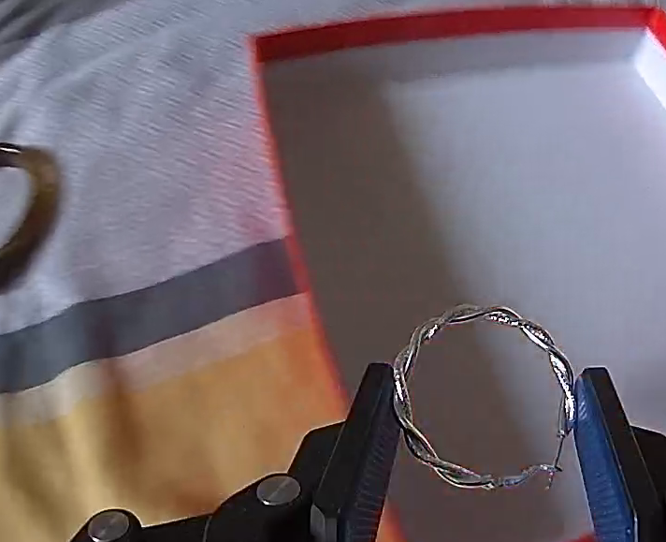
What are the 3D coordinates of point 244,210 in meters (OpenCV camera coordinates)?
(-0.035, -0.023, 0.224)

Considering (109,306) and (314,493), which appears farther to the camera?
(109,306)

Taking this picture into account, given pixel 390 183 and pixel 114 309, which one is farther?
pixel 390 183

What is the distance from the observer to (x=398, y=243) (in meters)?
0.22

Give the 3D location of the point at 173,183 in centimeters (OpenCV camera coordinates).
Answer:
(-6.7, -3.4, 23.0)

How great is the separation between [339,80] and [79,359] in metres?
0.15

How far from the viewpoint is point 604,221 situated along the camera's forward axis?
221 mm

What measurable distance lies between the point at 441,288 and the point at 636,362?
80 millimetres

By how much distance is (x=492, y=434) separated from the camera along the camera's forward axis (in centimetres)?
18.3

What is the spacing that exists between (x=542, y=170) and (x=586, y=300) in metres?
0.06

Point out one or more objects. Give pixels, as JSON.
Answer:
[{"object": "thin twisted silver wire hoop", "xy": [486, 403]}]

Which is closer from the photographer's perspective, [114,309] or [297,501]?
[297,501]

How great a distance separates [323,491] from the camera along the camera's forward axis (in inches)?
3.17

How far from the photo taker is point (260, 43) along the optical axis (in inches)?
8.42

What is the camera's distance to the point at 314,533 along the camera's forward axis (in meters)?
0.08

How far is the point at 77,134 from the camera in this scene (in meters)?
0.24

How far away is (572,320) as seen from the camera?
20.1 cm

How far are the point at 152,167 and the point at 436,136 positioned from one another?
122 millimetres
